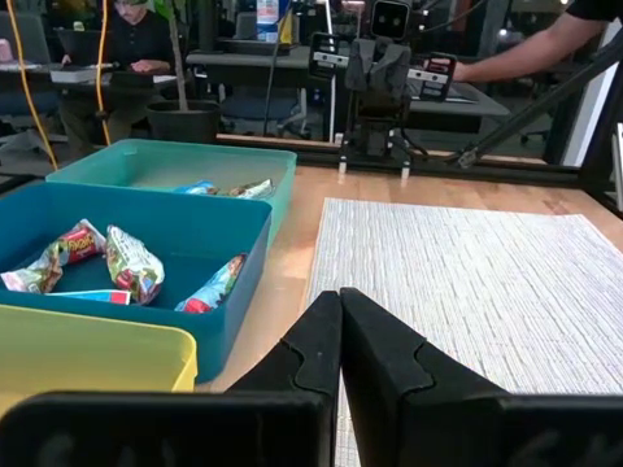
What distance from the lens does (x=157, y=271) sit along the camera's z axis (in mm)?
365

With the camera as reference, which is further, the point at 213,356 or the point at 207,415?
the point at 213,356

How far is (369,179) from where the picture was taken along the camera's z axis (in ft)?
2.30

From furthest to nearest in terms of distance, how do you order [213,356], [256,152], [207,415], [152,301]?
[256,152], [152,301], [213,356], [207,415]

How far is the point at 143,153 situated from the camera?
0.60 meters

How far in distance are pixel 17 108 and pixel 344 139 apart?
3220mm

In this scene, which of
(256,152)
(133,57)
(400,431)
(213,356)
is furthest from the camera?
(133,57)

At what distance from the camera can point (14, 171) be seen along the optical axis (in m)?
3.13

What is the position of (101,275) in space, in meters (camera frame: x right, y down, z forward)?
(-0.202, 0.041, 0.396)

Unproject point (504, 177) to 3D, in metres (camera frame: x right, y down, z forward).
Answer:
(0.328, -0.096, 0.725)

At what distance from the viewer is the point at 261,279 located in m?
0.42

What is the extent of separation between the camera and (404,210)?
58.5 cm

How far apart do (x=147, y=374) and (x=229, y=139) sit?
2.041 ft

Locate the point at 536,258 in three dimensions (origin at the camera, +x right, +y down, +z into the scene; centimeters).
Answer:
(25.4, 2.9, 47.9)

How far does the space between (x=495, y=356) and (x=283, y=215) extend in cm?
30.8

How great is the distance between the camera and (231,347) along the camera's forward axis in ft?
1.04

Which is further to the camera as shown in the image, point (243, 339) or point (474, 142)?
point (474, 142)

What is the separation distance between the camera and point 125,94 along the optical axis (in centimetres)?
194.1

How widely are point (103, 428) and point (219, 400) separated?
10 millimetres

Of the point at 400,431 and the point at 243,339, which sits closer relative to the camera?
the point at 400,431

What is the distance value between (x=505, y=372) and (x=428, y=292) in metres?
0.11

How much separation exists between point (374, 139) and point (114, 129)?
6.417 feet

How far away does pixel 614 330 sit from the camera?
1.212ft
